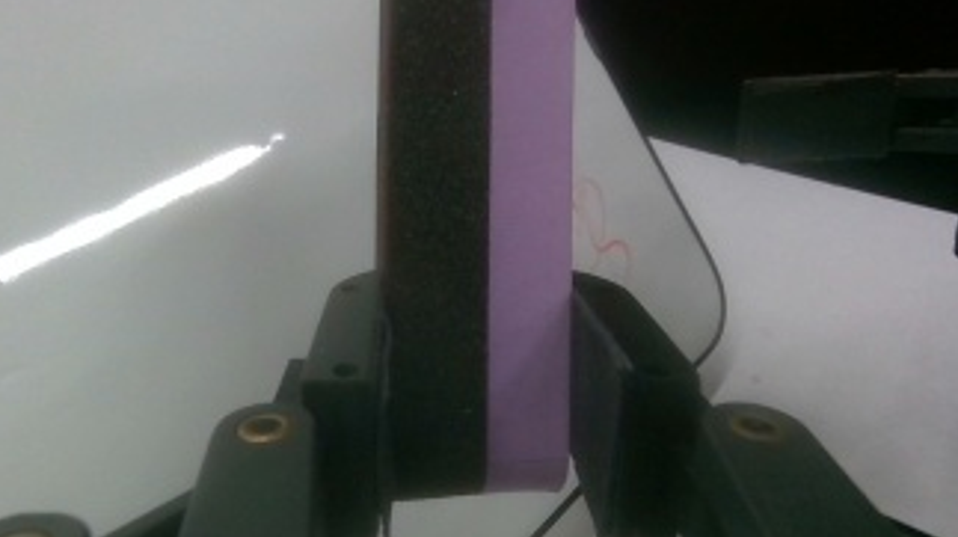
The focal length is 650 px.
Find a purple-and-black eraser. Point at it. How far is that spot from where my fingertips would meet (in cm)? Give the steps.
Where the fingertips would meet: at (467, 327), depth ~ 11.4 cm
Purple-and-black eraser: at (476, 132), depth ~ 8.1 cm
Forward = object depth - fingertip depth = 8.1 - 11.4 = -3.3 cm
Right of the fingertips ~ -0.2 cm
Down from the fingertips ~ -2.7 cm
Straight-line distance = sqrt(forward**2 + right**2 + down**2) = sqrt((-3.3)**2 + (-0.2)**2 + (-2.7)**2) = 4.3 cm
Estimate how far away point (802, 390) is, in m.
0.29
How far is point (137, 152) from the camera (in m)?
0.17
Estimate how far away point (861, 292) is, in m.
0.34
